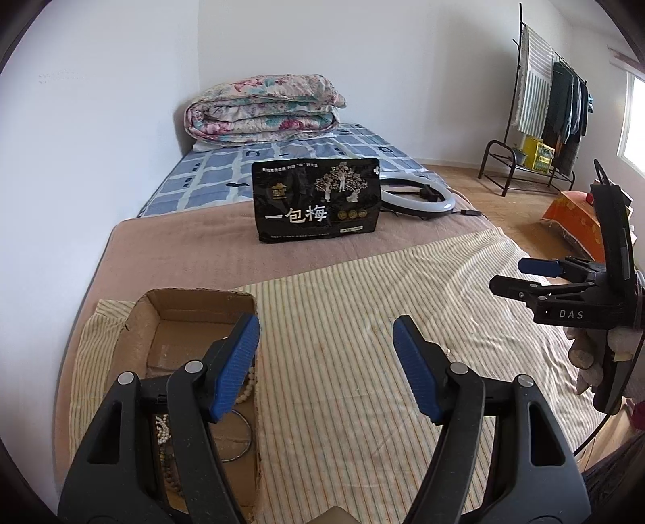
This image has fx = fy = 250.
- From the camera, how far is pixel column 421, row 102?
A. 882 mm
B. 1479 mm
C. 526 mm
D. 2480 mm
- B. 1479 mm
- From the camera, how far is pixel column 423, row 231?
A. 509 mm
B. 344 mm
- A. 509 mm
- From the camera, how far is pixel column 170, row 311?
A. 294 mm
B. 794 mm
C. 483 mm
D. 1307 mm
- A. 294 mm
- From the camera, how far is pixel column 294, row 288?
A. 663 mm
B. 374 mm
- B. 374 mm
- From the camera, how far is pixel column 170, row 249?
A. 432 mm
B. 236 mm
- A. 432 mm
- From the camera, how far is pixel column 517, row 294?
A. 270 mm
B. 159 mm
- B. 159 mm
